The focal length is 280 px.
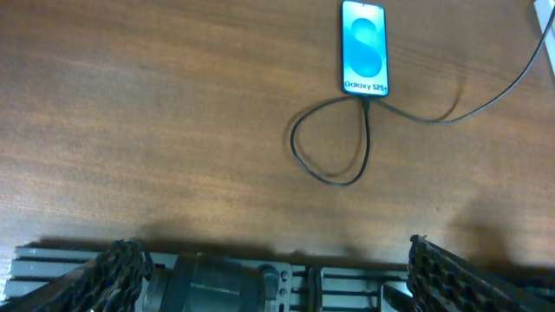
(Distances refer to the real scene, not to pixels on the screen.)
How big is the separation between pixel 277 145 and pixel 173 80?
164 mm

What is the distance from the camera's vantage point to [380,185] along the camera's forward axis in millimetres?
417

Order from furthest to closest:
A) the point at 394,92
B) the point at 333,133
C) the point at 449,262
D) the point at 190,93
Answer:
the point at 394,92, the point at 333,133, the point at 190,93, the point at 449,262

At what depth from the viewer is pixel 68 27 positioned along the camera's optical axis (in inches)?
14.03

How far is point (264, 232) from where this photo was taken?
0.371 metres

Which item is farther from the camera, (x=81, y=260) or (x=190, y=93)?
(x=190, y=93)

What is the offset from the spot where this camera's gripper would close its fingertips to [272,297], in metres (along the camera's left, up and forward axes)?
(0.006, -0.135, 0.240)

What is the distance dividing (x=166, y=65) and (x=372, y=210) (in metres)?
0.350

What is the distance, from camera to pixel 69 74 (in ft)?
1.143

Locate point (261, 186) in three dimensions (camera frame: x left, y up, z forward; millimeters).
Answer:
(22, -41, 379)

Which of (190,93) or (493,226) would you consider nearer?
(190,93)

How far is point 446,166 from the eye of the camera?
44.6cm

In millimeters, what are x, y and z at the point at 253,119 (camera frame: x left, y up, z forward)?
(34, 52, 390)

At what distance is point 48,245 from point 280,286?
0.888ft

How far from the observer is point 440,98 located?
1.525 feet

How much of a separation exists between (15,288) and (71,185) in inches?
4.47

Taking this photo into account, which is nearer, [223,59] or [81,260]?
[81,260]

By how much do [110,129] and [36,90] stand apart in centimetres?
9.6

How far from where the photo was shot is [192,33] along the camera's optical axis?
39.0 cm

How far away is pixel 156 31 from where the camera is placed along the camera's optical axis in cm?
38.0

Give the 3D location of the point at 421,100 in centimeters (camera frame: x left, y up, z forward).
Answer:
(-23.2, 9.2, 45.5)

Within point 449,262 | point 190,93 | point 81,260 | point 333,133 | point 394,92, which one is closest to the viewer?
point 449,262

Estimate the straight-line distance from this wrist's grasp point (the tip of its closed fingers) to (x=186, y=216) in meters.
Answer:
0.285

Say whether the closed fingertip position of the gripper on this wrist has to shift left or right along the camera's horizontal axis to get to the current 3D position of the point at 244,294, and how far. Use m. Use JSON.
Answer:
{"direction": "left", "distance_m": 0.024}

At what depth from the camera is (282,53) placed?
415 millimetres

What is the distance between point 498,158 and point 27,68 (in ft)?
2.292

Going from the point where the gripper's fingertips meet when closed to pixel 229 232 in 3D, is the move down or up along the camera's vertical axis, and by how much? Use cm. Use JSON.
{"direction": "down", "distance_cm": 6.4}
